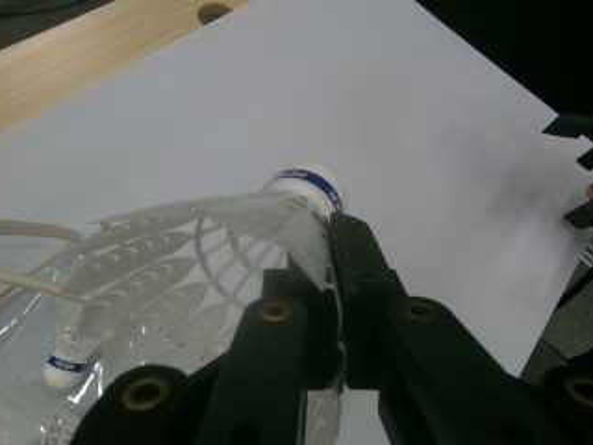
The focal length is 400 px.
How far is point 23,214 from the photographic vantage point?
331mm

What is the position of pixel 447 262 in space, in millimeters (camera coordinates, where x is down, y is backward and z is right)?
(41, -419, 156)

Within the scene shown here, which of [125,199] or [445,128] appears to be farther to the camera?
[445,128]

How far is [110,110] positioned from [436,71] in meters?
0.402

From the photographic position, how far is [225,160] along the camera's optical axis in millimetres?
400

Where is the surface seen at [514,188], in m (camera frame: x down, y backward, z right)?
(-0.041, -0.484, 0.259)

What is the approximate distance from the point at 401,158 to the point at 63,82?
0.370 m

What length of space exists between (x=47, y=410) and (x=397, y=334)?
0.315 m

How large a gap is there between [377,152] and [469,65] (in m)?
0.221

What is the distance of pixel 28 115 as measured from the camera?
382 mm

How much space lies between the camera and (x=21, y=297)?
30.5 centimetres

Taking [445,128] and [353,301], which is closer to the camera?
[353,301]

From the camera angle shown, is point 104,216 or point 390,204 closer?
point 104,216

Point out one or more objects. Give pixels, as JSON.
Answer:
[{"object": "shuttlecock", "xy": [264, 223]}]

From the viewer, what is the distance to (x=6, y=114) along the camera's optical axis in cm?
37.7

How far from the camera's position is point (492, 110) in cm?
52.8

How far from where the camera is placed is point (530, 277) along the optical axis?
440 millimetres

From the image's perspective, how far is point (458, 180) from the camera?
0.467m
